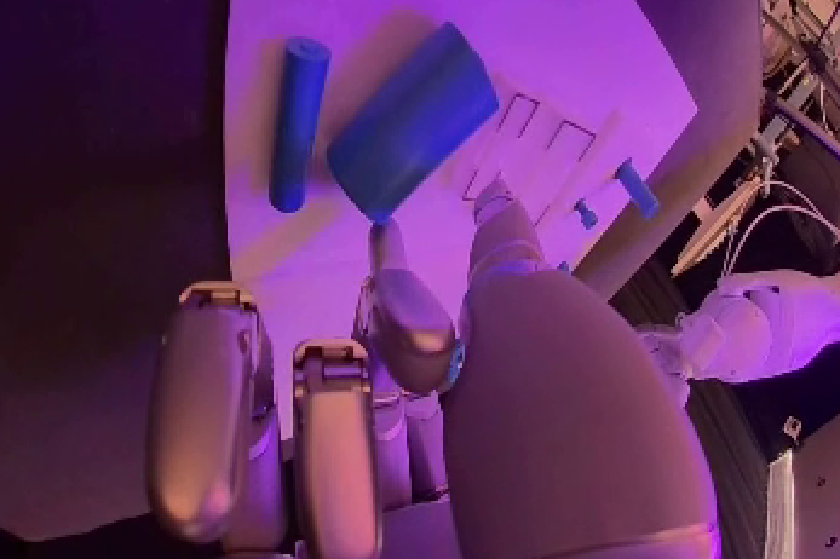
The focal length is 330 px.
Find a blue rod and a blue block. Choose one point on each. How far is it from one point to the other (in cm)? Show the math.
Blue rod: at (296, 124), depth ≈ 9.4 cm
Blue block: at (410, 119), depth ≈ 10.1 cm
Gap across the image ≈ 3.8 cm
Depth gap = 10.1 − 9.4 = 0.7 cm
Distance = √(gap across the image² + depth gap²) = √(3.8² + 0.7²) = 3.9 cm
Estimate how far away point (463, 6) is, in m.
0.10
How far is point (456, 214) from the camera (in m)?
0.19
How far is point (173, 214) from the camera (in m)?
0.09
